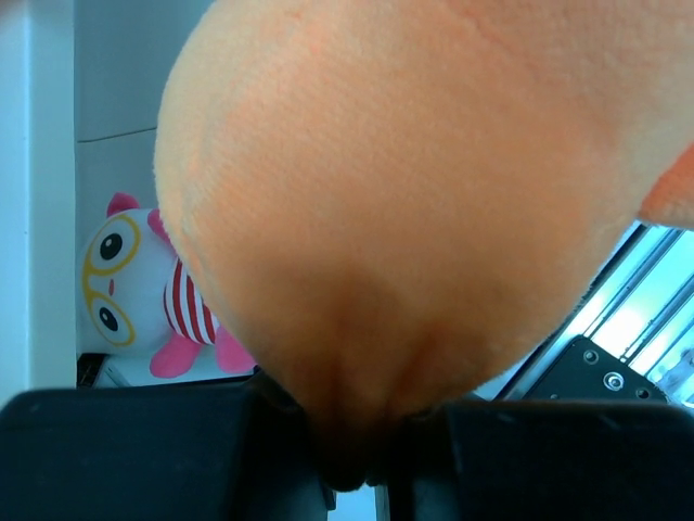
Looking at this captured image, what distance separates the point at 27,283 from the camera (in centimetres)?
18.1

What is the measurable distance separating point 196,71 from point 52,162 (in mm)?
168

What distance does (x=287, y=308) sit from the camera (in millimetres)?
65

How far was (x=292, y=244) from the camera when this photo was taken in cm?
6.2

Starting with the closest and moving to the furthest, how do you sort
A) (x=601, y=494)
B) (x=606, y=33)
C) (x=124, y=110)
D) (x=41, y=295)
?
(x=601, y=494)
(x=606, y=33)
(x=41, y=295)
(x=124, y=110)

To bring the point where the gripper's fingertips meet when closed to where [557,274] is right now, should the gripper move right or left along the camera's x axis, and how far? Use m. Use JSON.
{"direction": "right", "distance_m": 0.029}

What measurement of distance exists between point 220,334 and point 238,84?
0.271m

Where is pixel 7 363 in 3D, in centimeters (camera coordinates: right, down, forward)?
(-15.1, 4.5, 18.3)

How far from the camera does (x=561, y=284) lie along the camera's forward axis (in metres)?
0.061

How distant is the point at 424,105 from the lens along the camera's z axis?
56mm

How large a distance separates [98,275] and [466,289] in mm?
345

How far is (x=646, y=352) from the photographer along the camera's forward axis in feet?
0.987

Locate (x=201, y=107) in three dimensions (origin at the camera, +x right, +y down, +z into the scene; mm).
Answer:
(-24, -24, 67)

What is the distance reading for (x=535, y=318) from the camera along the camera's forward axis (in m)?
0.063

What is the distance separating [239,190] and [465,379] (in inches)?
1.77

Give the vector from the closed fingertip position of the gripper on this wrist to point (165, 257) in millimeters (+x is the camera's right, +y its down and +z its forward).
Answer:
(-148, -22, 182)

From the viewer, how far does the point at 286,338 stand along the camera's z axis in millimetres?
66

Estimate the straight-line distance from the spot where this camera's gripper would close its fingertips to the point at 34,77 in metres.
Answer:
0.179

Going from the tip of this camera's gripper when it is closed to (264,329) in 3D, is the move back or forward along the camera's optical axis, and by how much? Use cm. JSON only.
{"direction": "back", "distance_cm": 8.3}

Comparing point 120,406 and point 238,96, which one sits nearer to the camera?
point 120,406

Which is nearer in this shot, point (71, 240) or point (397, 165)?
point (397, 165)

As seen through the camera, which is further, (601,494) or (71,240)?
(71,240)

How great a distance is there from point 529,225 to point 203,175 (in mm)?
49

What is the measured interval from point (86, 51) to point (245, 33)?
528 millimetres

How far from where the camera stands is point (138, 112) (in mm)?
433

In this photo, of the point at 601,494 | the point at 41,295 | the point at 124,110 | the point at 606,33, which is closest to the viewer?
the point at 601,494

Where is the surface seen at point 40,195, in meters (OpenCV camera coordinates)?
(-0.139, -0.029, 0.187)
